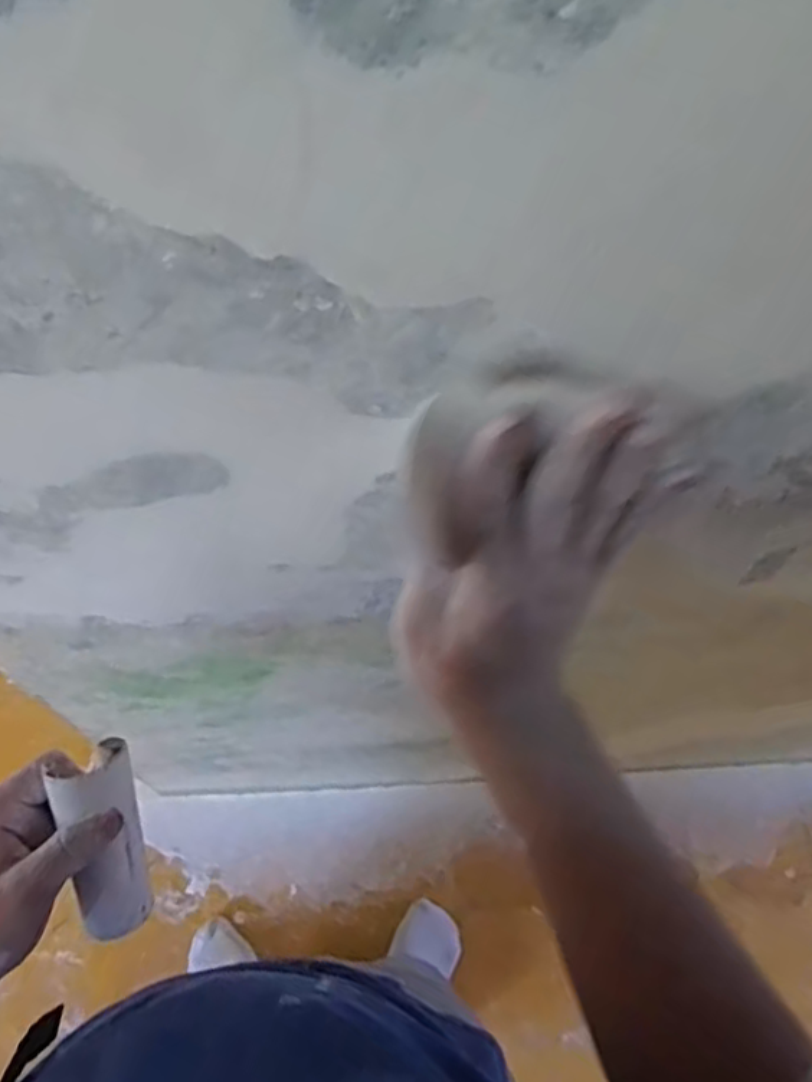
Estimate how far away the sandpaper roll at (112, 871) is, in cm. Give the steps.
Edge pixels: (100, 740), (131, 933)
Physical size ≈ 10.6 cm
Apparent size = √((131 - 100)² + (933 - 740)²) = 195 px
Focal length ≈ 870 px
Depth = focal length · physical size / apparent size = 870 · 10.6 / 195 = 47.3 cm
